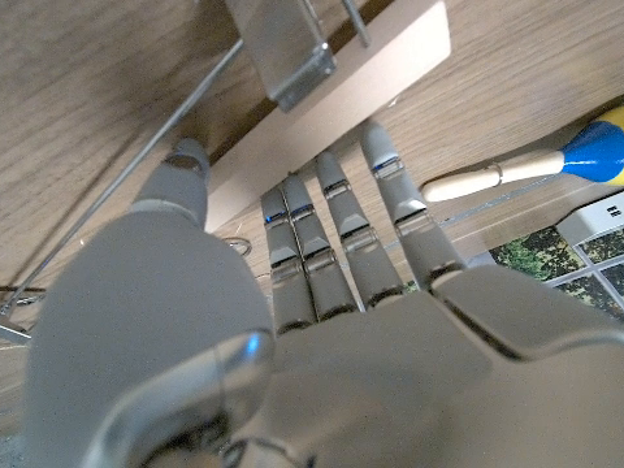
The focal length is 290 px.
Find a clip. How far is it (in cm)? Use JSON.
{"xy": [287, 55], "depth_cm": 7.2}
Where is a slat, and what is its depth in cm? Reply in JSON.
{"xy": [336, 111], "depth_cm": 12.0}
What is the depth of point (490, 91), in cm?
17.3
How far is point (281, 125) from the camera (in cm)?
12.3
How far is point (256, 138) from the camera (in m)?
0.130
